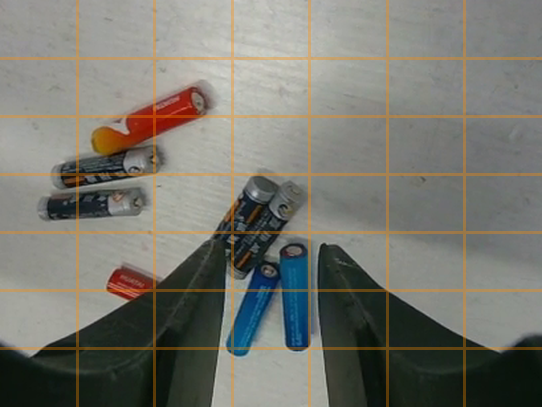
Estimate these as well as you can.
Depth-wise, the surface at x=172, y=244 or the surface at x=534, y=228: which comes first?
surface at x=534, y=228
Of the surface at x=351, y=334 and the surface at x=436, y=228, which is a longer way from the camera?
surface at x=436, y=228
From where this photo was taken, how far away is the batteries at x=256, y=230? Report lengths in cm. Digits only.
18.0
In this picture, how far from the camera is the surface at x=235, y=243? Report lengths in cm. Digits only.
18.4
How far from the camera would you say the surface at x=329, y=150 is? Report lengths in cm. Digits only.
16.9
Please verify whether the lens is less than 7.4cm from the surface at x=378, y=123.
no
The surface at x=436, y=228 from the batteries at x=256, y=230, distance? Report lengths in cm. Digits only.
6.0
